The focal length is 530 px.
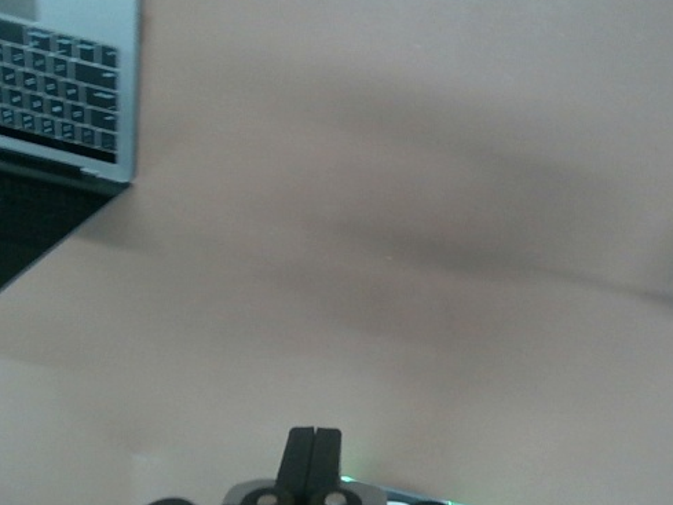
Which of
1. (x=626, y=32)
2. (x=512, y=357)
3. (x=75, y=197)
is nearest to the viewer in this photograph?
(x=626, y=32)

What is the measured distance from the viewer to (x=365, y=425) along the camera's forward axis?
611 mm

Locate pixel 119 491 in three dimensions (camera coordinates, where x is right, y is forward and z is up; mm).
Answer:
(-295, 717, -325)

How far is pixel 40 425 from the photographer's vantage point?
67.8 centimetres

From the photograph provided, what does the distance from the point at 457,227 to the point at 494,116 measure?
0.104 m

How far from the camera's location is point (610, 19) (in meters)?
0.401

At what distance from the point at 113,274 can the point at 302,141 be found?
25.3 centimetres

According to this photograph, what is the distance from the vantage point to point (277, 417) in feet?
2.037

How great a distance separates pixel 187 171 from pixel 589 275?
389mm

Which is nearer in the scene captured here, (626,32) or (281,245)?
(626,32)

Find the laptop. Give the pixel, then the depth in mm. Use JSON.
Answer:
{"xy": [33, 87], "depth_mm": 478}

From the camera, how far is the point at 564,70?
0.420 m

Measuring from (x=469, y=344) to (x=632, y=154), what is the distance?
0.234 metres

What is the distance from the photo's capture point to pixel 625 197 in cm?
45.7

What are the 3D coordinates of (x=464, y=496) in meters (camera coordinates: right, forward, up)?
(0.158, 0.640, -0.300)

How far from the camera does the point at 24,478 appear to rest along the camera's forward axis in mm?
730

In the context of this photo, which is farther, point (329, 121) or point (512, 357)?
point (512, 357)

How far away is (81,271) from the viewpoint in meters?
0.566
